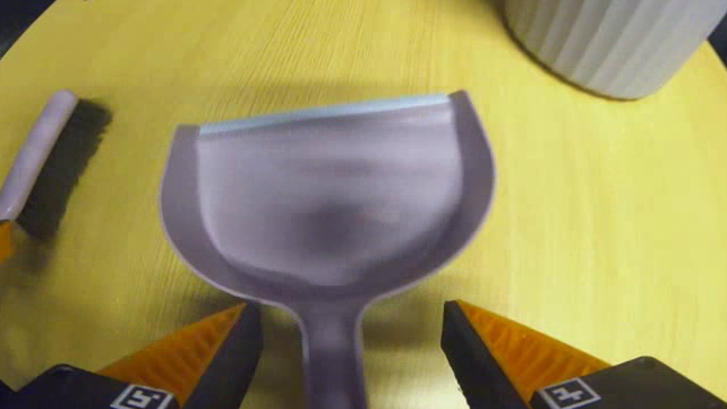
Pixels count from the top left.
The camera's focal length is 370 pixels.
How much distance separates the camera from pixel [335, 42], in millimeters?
281 millimeters
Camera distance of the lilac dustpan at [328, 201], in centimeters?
21.3 centimeters
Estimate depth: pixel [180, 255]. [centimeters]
15.6 centimeters
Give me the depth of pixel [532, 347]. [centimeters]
10.6 centimeters
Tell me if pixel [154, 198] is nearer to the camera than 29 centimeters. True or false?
true
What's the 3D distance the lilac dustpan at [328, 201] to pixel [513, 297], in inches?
4.9 inches
